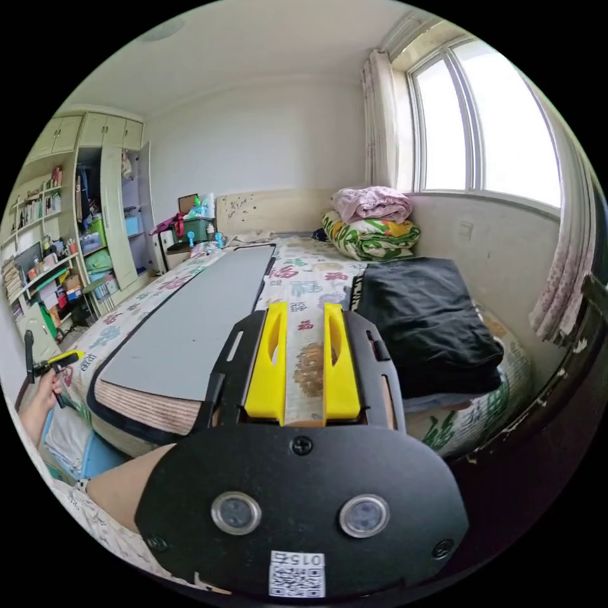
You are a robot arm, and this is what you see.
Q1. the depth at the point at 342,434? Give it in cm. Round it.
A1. 5

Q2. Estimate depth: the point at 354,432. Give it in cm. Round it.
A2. 5

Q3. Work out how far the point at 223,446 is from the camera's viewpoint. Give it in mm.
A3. 43

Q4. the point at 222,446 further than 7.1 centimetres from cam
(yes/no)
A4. no

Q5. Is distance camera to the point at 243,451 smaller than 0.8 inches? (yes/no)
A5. no

